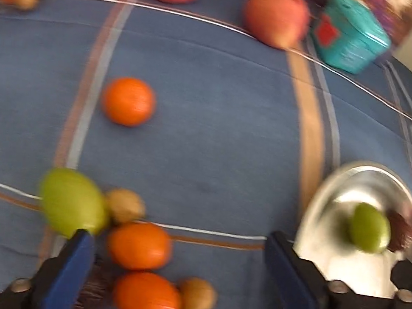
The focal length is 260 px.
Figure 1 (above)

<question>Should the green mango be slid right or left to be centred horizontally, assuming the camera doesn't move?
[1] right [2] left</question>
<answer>1</answer>
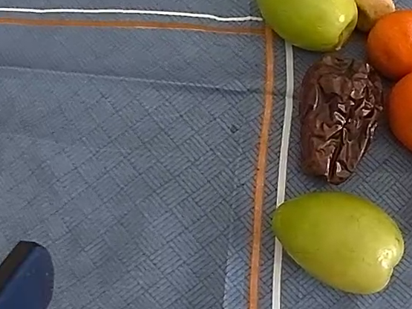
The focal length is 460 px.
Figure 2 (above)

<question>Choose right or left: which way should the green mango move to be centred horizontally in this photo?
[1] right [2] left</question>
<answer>2</answer>
